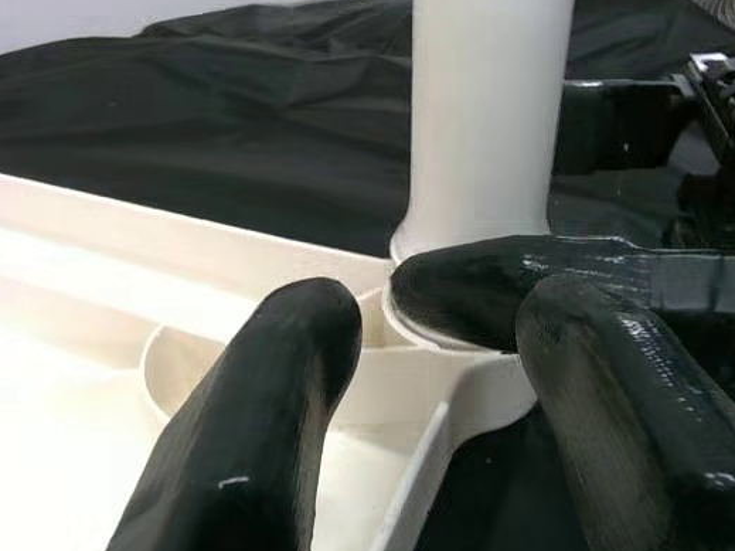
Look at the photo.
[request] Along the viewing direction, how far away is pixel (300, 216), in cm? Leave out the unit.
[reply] 28.7
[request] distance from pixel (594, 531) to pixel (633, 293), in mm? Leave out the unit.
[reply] 49
